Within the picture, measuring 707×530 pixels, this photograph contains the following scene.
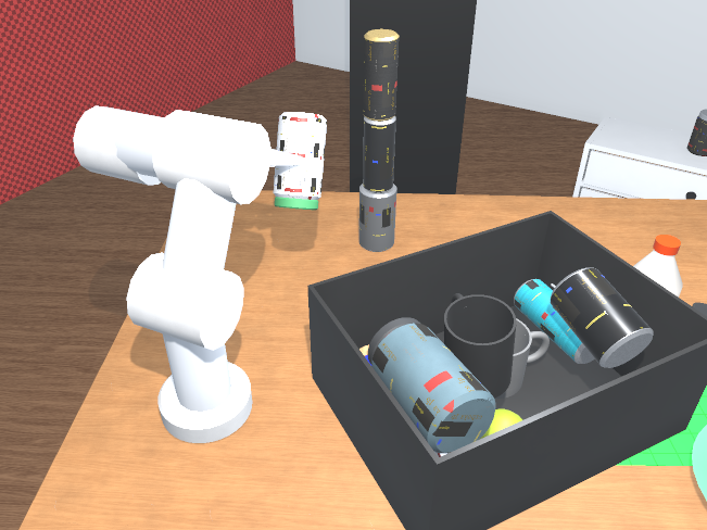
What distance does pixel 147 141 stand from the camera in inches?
30.13

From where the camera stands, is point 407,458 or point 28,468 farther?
point 28,468

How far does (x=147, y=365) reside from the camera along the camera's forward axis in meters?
0.935

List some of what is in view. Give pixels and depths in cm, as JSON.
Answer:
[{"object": "can", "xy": [377, 219], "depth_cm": 112.1}, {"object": "jar", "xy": [306, 175], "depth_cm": 91.6}, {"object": "mug", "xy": [482, 327], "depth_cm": 81.5}]

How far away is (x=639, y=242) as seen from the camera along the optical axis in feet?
3.921

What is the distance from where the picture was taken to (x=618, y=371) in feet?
3.036

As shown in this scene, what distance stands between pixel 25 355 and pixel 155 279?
177.7 cm

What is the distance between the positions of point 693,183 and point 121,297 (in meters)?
2.028

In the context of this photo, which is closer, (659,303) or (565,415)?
(565,415)

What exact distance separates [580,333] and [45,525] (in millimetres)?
680

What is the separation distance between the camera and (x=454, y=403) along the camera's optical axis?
2.193ft

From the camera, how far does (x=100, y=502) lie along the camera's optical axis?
2.476 ft

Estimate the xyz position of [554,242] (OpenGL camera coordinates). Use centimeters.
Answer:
(30.3, 3.4, -96.9)

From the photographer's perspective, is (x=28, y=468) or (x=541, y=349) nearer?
(x=541, y=349)

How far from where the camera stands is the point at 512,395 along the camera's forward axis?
891 millimetres

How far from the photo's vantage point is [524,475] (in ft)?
2.303

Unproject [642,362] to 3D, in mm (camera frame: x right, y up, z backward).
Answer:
(390, -131, -879)

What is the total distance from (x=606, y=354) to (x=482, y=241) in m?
0.235
